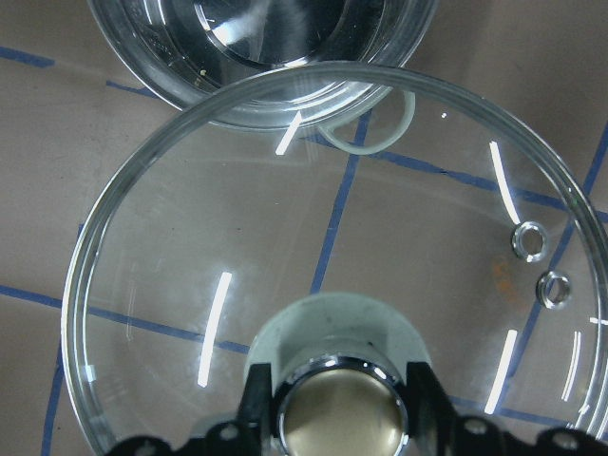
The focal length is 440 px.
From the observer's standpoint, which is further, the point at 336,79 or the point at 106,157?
the point at 106,157

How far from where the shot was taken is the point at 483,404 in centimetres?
49.2

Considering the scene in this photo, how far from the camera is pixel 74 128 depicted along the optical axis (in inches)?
16.81

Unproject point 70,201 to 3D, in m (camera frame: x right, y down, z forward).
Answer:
(-0.241, -0.023, 0.442)

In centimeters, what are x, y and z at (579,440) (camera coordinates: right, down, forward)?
(6.2, 5.0, 10.1)

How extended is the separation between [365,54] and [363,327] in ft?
0.915

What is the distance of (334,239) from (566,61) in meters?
0.281

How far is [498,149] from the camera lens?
1.425 ft

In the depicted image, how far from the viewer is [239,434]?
10.8 cm

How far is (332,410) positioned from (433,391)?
3.1cm

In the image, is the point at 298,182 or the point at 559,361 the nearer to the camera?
the point at 298,182

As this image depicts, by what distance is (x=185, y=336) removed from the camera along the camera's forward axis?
16.79 inches

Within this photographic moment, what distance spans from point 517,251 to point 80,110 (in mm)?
459

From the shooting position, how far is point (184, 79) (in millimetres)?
312

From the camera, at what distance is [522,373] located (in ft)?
1.594

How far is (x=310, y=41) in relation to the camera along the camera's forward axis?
383 millimetres

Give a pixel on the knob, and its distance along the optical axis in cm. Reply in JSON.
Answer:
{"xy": [336, 418], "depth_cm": 13.6}

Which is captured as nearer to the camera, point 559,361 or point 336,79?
point 336,79
